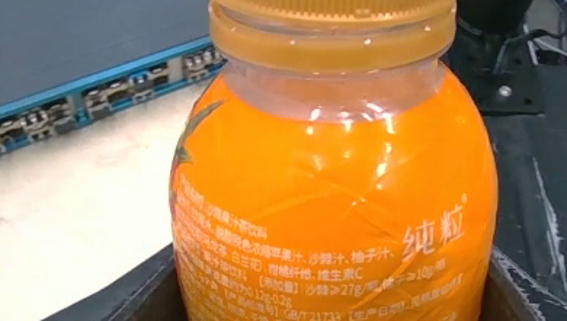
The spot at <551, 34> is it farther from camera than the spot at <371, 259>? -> Yes
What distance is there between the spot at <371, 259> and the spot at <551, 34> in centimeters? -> 47.3
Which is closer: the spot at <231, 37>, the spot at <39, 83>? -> spot at <231, 37>
